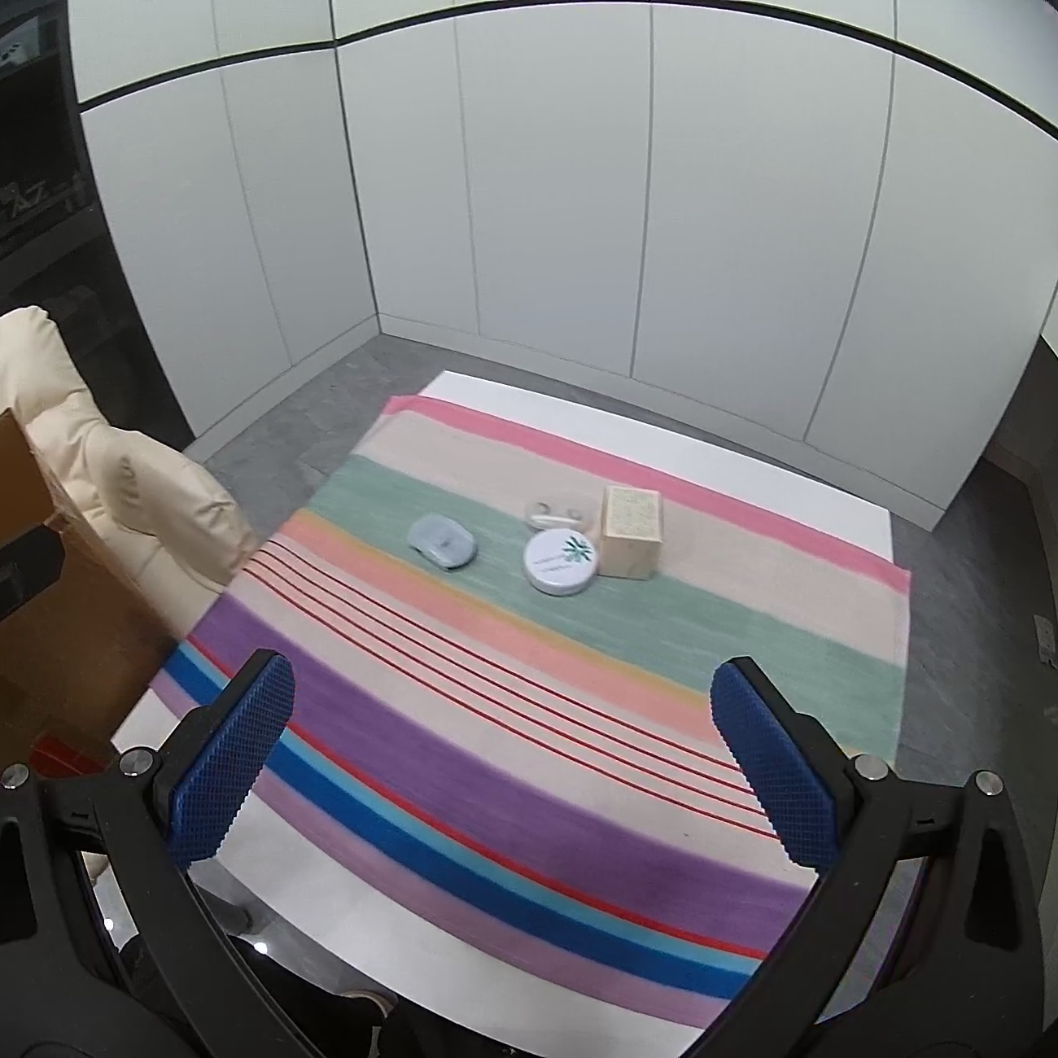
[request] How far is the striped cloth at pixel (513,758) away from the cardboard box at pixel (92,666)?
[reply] About 32.5 cm apart.
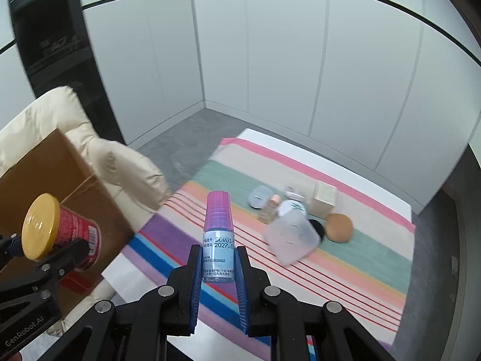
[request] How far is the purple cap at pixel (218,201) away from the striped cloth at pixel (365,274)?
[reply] About 35.0 cm apart.
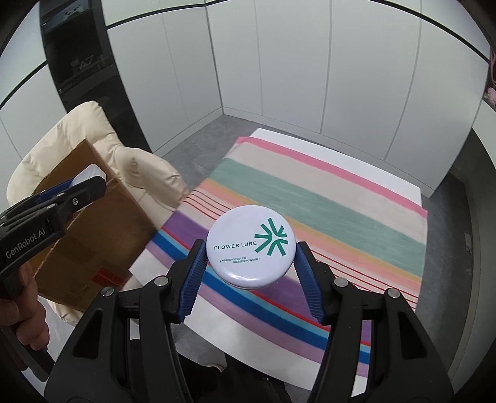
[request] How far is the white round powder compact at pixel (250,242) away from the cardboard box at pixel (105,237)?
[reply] About 30.1 cm apart.
